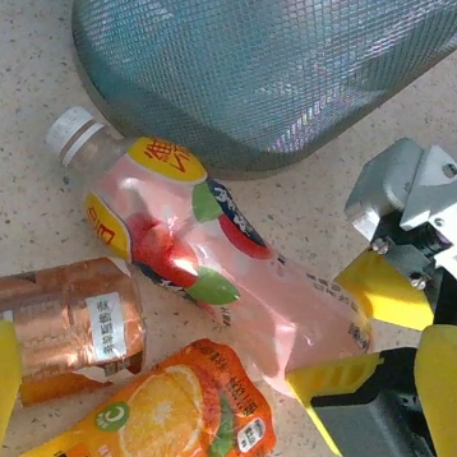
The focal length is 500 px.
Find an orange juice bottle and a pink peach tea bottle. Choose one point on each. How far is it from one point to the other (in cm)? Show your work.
Orange juice bottle: pixel (185, 429), depth ~ 20.7 cm
Pink peach tea bottle: pixel (209, 259), depth ~ 24.3 cm
Difference across the image ~ 6.5 cm
Depth difference = 24.3 - 20.7 = 3.6 cm
Total distance = sqrt(difference across the image**2 + depth difference**2) = sqrt(6.5**2 + 3.6**2) = 7.4 cm
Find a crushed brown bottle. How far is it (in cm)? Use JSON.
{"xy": [45, 323], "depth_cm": 20.5}
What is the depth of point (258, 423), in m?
0.219
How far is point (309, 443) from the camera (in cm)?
28.1
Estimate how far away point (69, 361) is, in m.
0.205
